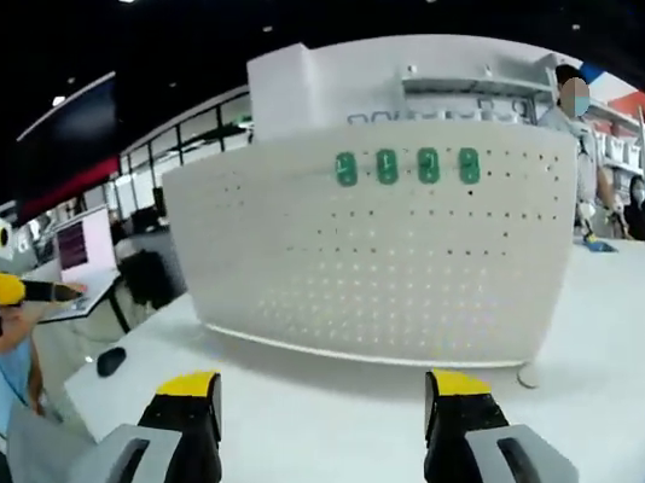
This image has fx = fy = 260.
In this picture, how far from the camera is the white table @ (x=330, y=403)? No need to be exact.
323 mm
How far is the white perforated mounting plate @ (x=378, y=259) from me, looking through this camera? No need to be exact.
345 mm
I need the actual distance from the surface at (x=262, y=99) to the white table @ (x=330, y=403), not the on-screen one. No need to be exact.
3041 mm
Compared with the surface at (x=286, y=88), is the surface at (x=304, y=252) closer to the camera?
Yes
